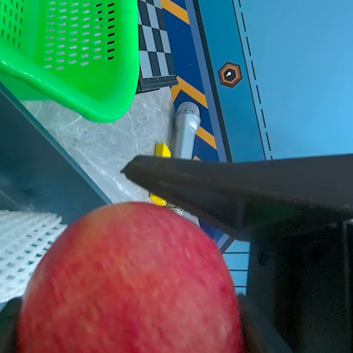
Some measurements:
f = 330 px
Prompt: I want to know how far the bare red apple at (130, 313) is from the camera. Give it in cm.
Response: 7.9 cm.

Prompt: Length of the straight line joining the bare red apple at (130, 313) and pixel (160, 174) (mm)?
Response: 56 mm.

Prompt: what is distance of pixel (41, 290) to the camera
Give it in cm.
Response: 8.3 cm.

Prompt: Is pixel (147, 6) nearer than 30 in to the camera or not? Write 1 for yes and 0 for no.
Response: 1

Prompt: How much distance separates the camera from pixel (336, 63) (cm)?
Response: 60.7 cm.

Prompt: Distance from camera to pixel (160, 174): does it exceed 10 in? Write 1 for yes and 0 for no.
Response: 0

